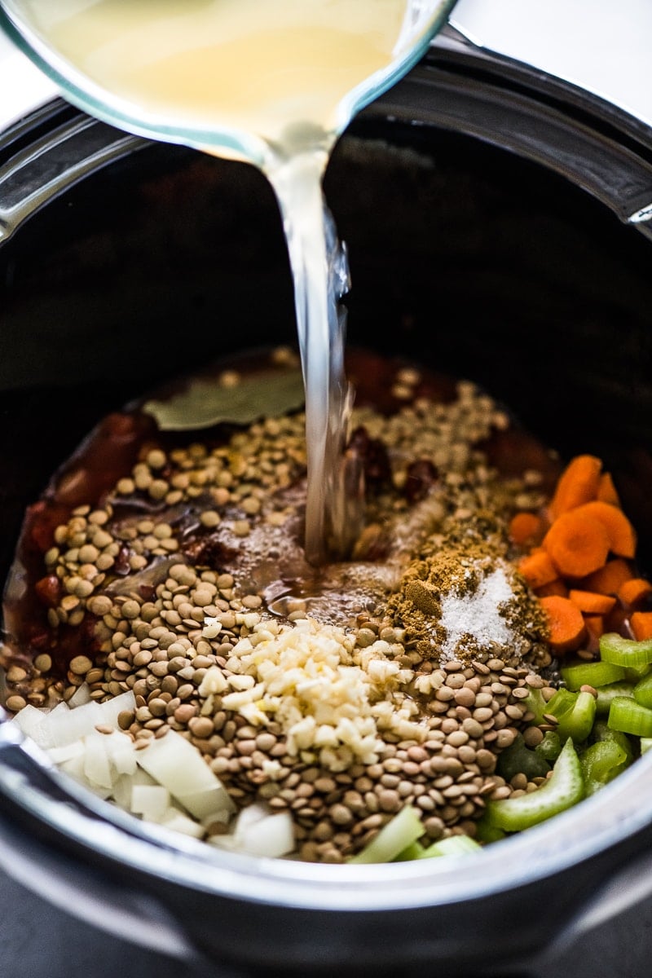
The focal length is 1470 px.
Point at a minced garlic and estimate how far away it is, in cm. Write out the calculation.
Position in the image: (319, 690)
Edges: (211, 667), (425, 728)
Size in pixels = sqrt((425 - 211)^2 + (728 - 667)^2) = 223 px
Physical size ≈ 5.9 cm
Distance from the camera = focal length * physical size / size in pixels = 1470 * 5.9 / 223 = 38.9 cm
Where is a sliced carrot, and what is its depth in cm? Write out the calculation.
Position in the image: (577, 543)
Edges: (574, 508), (579, 577)
Size in pixels = sqrt((579 - 574)^2 + (577 - 508)^2) = 69 px
Physical size ≈ 2.1 cm
Distance from the camera = focal length * physical size / size in pixels = 1470 * 2.1 / 69 = 44.7 cm
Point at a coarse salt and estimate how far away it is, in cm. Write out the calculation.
Position in the image: (477, 615)
Edges: (442, 658), (508, 580)
Size in pixels = sqrt((508 - 442)^2 + (658 - 580)^2) = 102 px
Physical size ≈ 2.9 cm
Distance from the camera = focal length * physical size / size in pixels = 1470 * 2.9 / 102 = 41.8 cm
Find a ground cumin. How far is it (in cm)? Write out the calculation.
Position in the image: (467, 595)
Edges: (428, 542), (530, 657)
Size in pixels = sqrt((530 - 428)^2 + (657 - 542)^2) = 154 px
Physical size ≈ 4.4 cm
Distance from the camera = focal length * physical size / size in pixels = 1470 * 4.4 / 154 = 42.0 cm
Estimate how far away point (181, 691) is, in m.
0.40
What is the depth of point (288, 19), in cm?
37.4
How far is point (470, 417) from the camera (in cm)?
49.3
